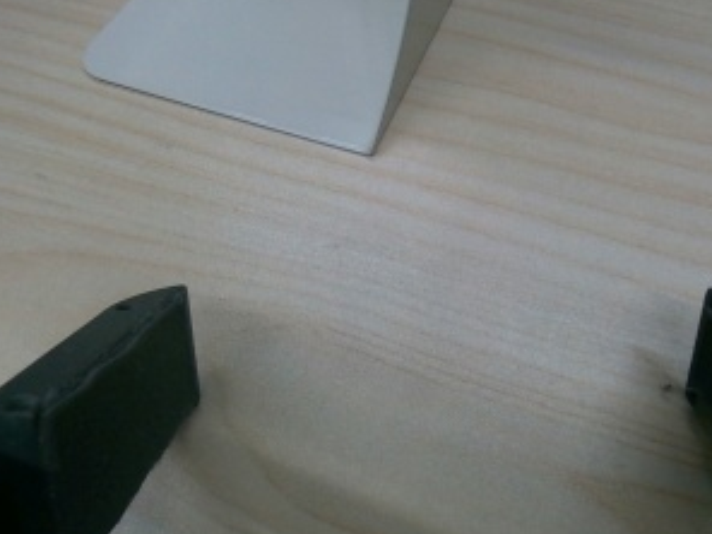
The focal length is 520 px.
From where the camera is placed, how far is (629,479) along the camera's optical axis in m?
0.09

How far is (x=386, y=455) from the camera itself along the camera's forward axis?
0.09 m

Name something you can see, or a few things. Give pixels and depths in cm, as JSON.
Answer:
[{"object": "metal book stand", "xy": [270, 56], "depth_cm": 13.9}]

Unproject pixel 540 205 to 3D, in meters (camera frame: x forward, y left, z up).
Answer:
(0.117, -0.042, 0.014)

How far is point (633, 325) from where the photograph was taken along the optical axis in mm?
103

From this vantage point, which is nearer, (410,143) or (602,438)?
(602,438)

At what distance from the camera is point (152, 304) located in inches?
2.99

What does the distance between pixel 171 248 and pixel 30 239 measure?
0.03 meters

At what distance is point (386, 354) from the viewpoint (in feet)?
0.34

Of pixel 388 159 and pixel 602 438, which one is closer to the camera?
pixel 602 438

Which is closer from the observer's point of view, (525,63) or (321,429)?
(321,429)

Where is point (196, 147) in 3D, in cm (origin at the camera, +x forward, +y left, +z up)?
(13.1, 3.9, 2.9)

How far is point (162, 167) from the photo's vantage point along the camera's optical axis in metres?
0.13

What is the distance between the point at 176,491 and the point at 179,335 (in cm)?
3.4

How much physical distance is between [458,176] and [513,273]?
1.09 inches

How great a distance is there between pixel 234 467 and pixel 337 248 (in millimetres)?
48

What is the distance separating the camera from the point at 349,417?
0.10 m

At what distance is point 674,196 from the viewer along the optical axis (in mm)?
116
